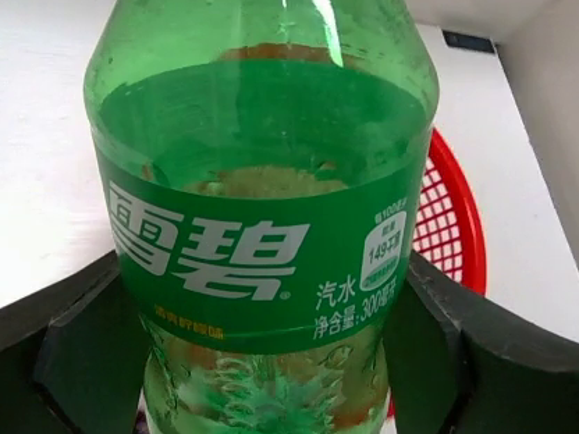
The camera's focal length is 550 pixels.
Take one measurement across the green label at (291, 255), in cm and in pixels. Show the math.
Real size ≈ 5.5 cm
Opposite edges: (118, 252), (407, 258)
Apparent size = √((407 − 118)² + (258 − 252)²) = 289 px
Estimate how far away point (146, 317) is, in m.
0.11
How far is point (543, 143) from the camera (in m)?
0.86
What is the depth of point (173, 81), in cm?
8.0
